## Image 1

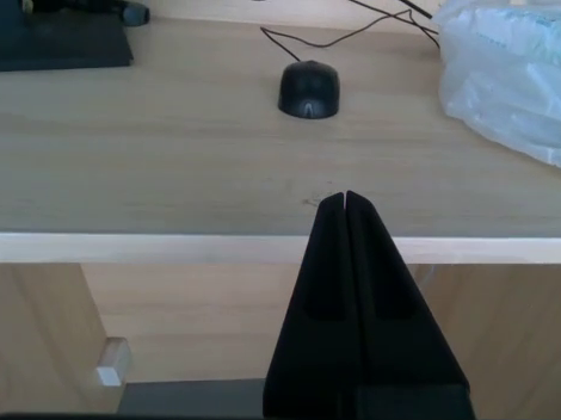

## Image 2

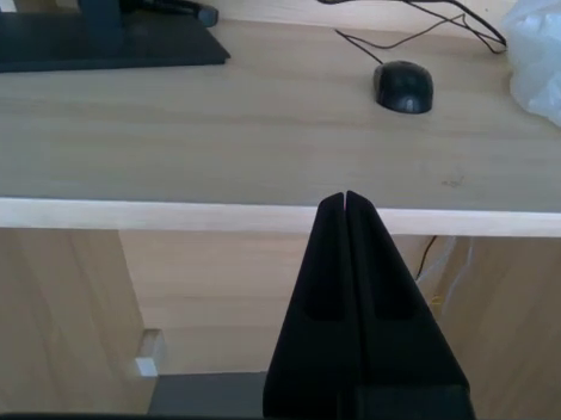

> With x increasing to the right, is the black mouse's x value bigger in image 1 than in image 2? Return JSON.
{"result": "no"}
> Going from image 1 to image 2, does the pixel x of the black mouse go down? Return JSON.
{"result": "no"}
